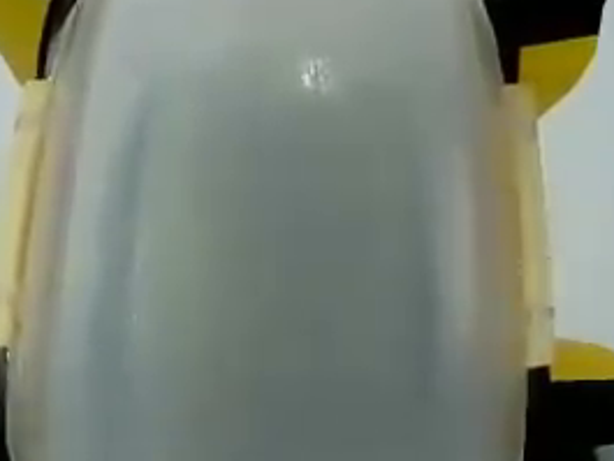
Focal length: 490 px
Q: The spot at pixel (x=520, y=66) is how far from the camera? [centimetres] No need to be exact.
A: 11 centimetres
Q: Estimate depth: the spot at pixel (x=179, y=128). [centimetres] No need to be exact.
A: 15 centimetres
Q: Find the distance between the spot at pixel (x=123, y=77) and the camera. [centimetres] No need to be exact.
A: 15 centimetres
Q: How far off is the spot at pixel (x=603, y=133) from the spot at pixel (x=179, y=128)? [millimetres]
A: 166 millimetres
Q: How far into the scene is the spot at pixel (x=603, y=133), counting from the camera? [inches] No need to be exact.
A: 7 inches
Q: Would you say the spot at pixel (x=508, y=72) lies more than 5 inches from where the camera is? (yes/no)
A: no
